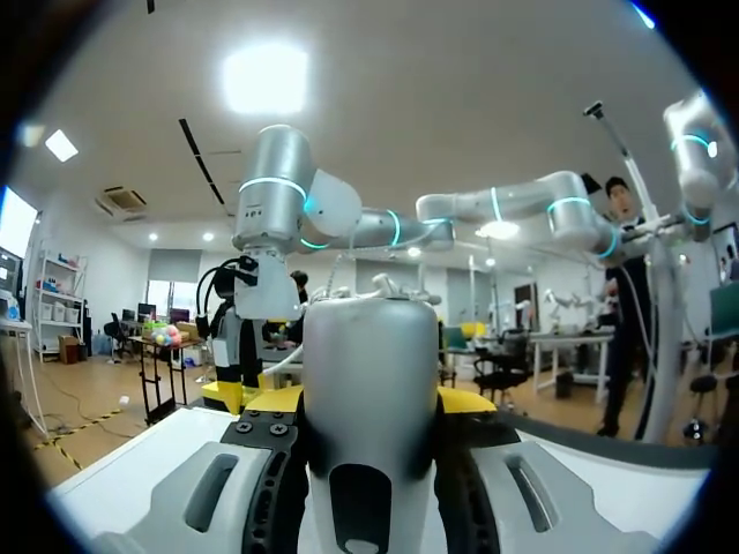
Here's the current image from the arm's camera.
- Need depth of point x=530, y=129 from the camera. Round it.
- Approx. 5 feet
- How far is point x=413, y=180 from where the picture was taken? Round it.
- Approx. 9 feet
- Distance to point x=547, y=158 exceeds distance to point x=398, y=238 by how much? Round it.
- Approx. 4 feet
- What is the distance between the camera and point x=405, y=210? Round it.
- Approx. 11 feet
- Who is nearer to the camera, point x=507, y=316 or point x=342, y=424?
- Point x=342, y=424
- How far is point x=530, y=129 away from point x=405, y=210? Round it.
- Approx. 7 feet
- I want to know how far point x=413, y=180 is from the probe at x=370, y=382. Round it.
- Approx. 10 feet
